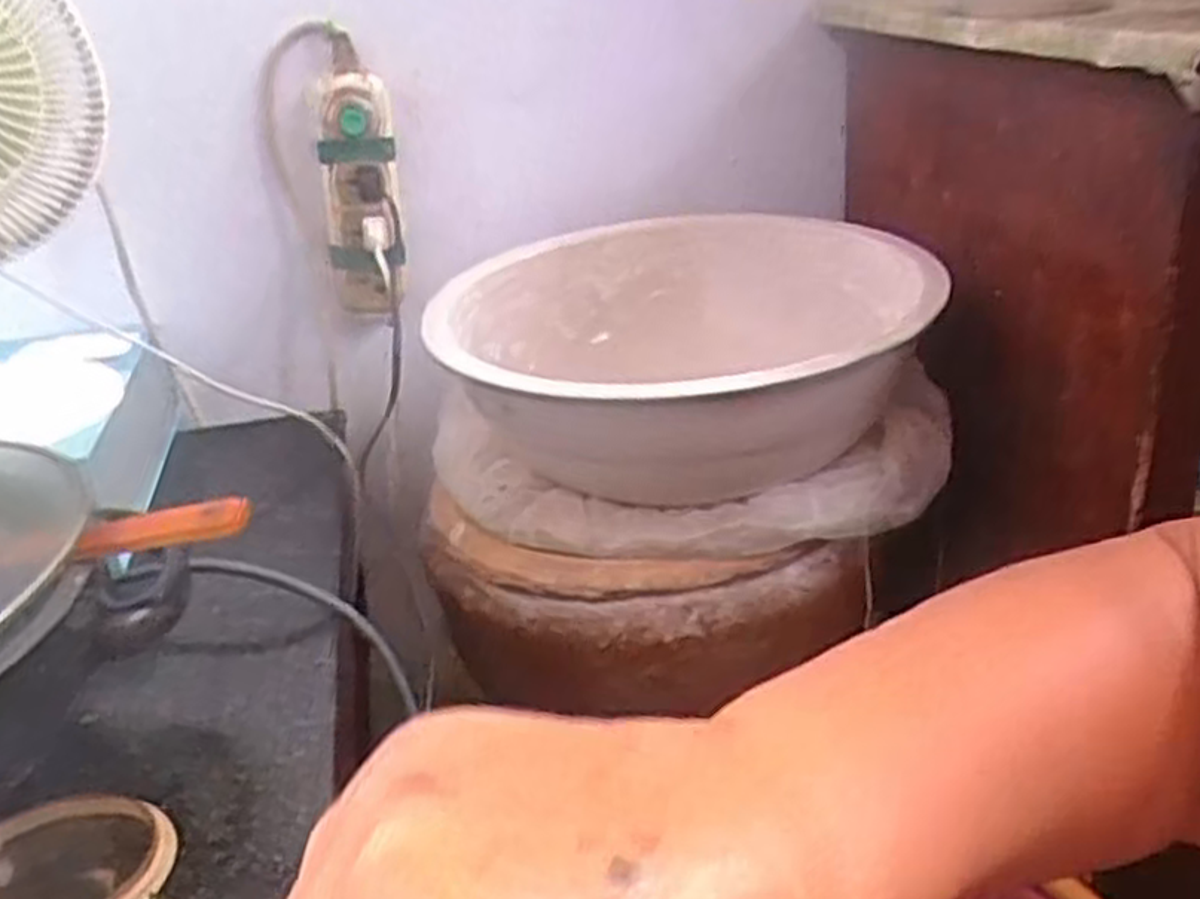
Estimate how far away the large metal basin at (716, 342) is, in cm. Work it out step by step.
Edge pixels: (425, 308), (947, 305)
Real span ~ 34.9 cm
Span in pixels = sqrt((947 - 425)**2 + (308 - 305)**2) = 522 px
Focal length ~ 1080 px
Distance from the camera = focal length * real span / span in pixels = 1080 * 34.9 / 522 = 72.2 cm
